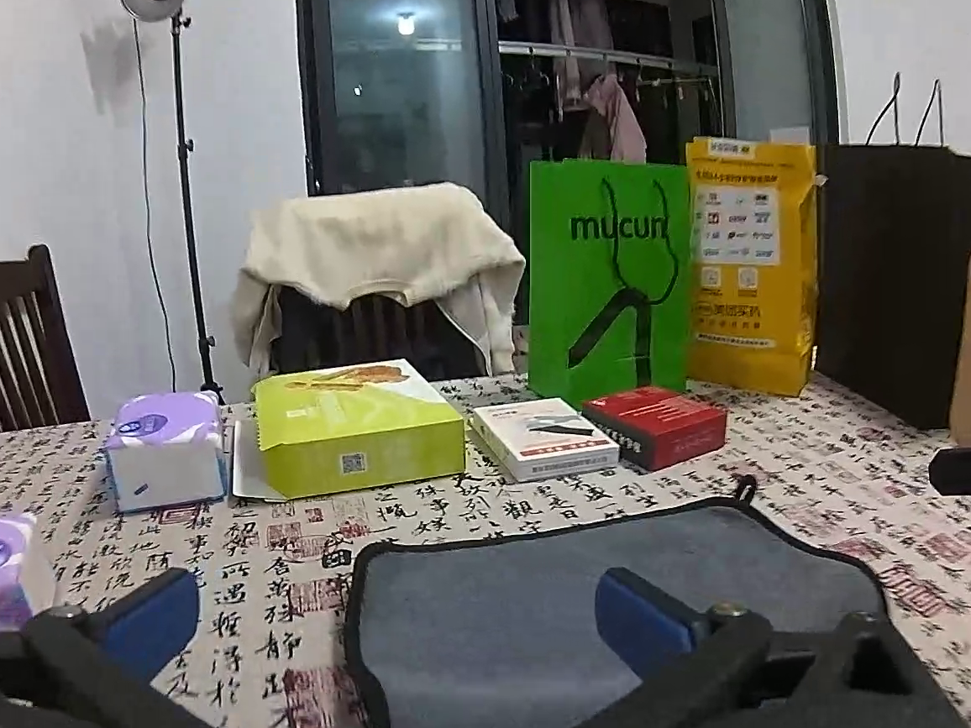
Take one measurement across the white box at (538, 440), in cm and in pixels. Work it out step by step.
True span ≈ 11.3 cm
Edges: (482, 447), (603, 432)
Span in pixels = √((603 − 482)² + (447 − 432)²) = 122 px
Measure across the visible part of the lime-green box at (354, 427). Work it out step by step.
True span ≈ 17.0 cm
Edges: (258, 441), (458, 413)
Span in pixels = √((458 − 258)² + (441 − 413)²) = 202 px
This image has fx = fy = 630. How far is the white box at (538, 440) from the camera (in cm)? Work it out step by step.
Distance from the camera = focal length × true span ÷ span in pixels = 630 × 11.3 ÷ 122 = 58.4 cm
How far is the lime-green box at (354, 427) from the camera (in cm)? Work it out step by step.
Distance from the camera = focal length × true span ÷ span in pixels = 630 × 17.0 ÷ 202 = 53.0 cm
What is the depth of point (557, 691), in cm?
25.7
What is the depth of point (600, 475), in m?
0.522
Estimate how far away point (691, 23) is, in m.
2.886
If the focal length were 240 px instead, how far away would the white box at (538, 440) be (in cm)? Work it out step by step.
Distance from the camera = focal length × true span ÷ span in pixels = 240 × 11.3 ÷ 122 = 22.2 cm
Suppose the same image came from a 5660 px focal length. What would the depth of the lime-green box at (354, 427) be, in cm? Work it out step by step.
Distance from the camera = focal length × true span ÷ span in pixels = 5660 × 17.0 ÷ 202 = 476.3 cm
